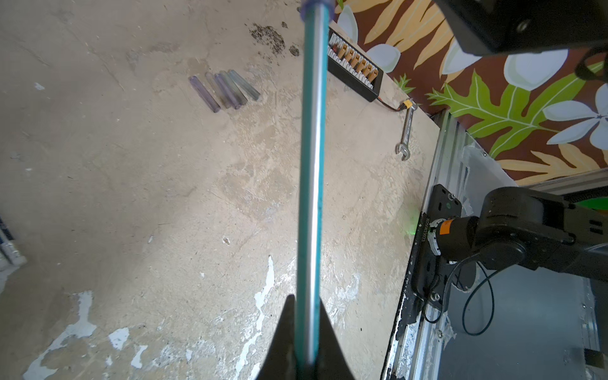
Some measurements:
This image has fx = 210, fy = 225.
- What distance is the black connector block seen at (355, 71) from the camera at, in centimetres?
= 37.5
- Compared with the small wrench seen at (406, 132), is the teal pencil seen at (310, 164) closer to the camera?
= Yes
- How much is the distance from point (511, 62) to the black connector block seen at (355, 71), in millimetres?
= 289
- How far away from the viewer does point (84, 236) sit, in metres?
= 0.190
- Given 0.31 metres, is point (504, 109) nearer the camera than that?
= No
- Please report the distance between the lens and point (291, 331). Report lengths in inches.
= 2.8
